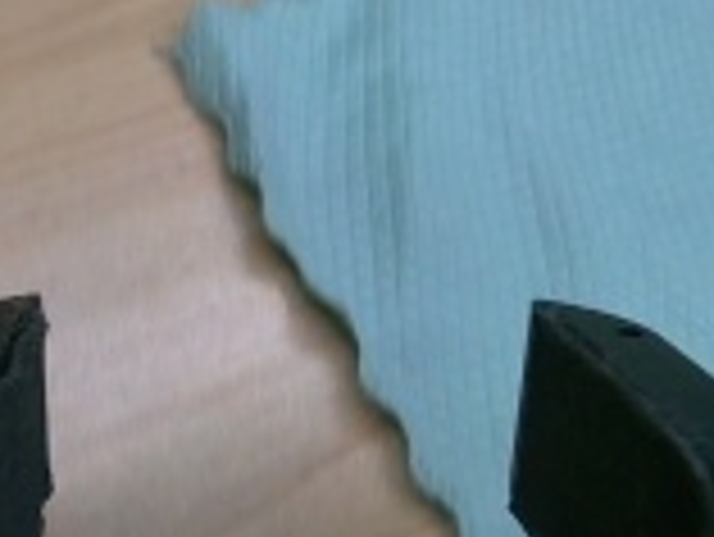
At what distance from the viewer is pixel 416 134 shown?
16.6 centimetres

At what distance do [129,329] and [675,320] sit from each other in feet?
0.279

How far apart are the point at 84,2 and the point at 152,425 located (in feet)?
0.242

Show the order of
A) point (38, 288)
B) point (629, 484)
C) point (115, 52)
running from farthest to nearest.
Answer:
point (115, 52), point (38, 288), point (629, 484)

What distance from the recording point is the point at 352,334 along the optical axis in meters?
0.143

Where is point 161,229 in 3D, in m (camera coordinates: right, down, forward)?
(-0.029, -0.006, 0.142)

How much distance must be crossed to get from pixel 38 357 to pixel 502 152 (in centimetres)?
9.8

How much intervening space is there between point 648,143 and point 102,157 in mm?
94

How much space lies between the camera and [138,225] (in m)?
0.141

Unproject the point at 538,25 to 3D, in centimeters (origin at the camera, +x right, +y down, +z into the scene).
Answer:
(3.2, -4.4, 18.8)

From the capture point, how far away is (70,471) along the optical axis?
12.0cm

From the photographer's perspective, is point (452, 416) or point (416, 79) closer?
point (452, 416)

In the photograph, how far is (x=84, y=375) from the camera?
12.6 centimetres

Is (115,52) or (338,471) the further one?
(115,52)

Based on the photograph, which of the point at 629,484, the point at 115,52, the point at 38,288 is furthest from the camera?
the point at 115,52

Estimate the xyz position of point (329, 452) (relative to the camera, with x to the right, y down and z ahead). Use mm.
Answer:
(-4, 25, 133)

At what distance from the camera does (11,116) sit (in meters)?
0.143

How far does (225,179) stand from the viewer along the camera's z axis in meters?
0.150

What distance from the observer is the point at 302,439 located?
0.434 ft

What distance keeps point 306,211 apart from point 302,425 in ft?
0.114

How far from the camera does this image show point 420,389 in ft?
0.467

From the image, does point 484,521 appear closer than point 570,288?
Yes

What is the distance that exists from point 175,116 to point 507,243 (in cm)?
5.5
